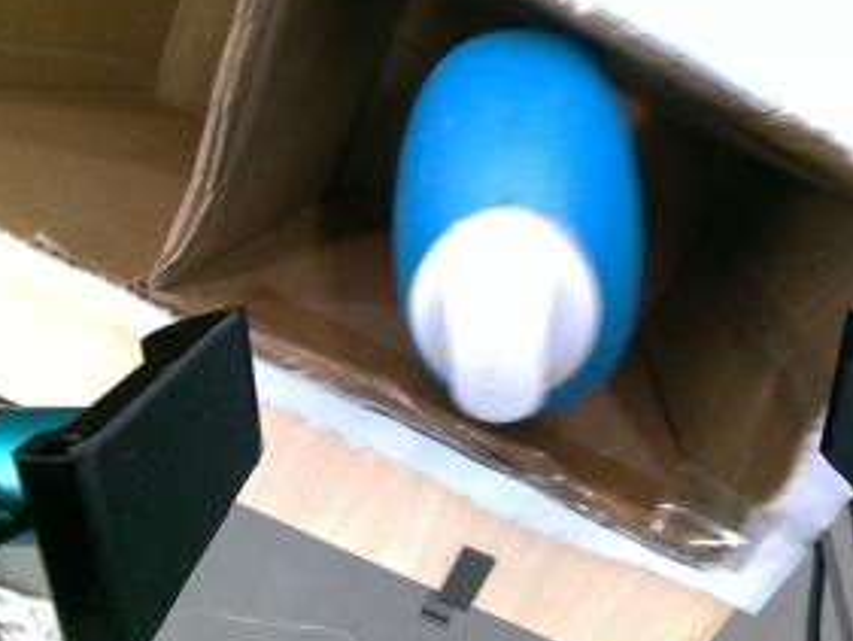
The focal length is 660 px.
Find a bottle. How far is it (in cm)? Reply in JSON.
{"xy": [517, 195], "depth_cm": 12.2}
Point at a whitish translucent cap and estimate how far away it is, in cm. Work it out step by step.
Location: (508, 302)
Edge pixels: (435, 244), (568, 377)
Apparent size = √((568 - 435)² + (377 - 244)²) = 188 px
Real size ≈ 3.2 cm
Depth = focal length × real size / apparent size = 660 × 3.2 / 188 = 11.2 cm
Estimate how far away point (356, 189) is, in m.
0.298
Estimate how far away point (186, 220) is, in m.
0.144
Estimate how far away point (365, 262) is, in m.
0.228
